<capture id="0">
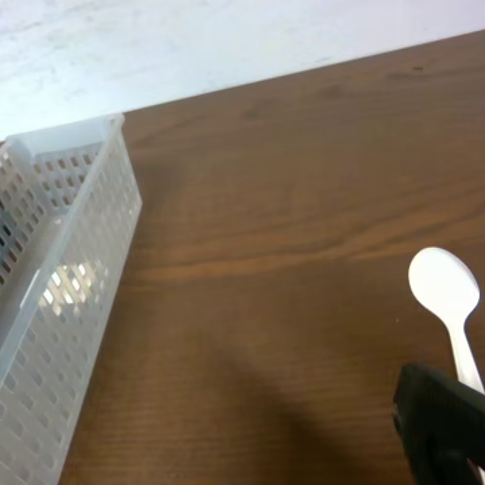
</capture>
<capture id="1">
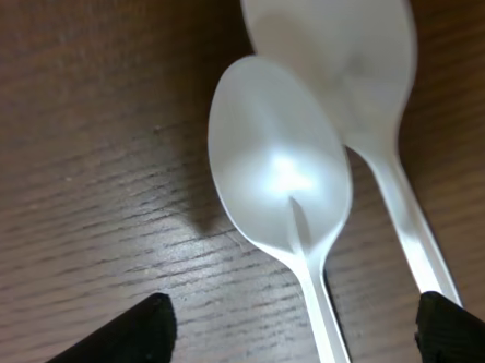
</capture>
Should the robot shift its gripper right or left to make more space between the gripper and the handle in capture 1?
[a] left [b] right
[a]
